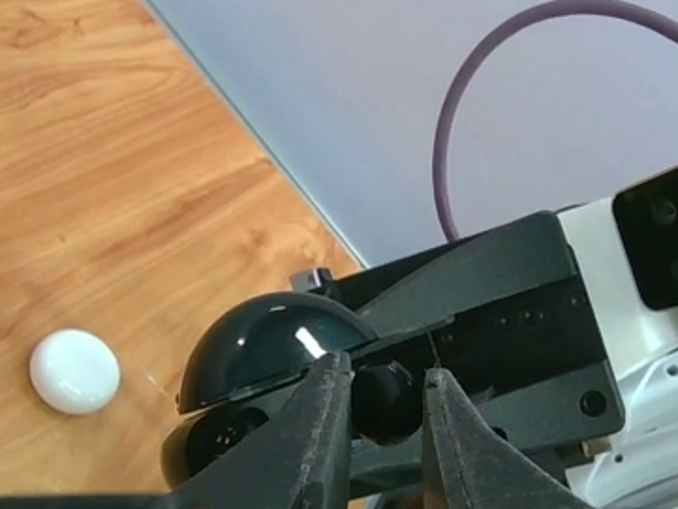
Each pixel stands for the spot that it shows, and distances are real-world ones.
distance the point at (374, 181) to the point at (566, 352): 58cm
distance the point at (271, 124) to the point at (513, 493): 76cm
distance the point at (192, 136) to the point at (374, 136): 21cm
which nearer the point at (566, 352) or the point at (271, 124): the point at (566, 352)
farther from camera (the point at (72, 66) vs the point at (374, 136)): the point at (374, 136)
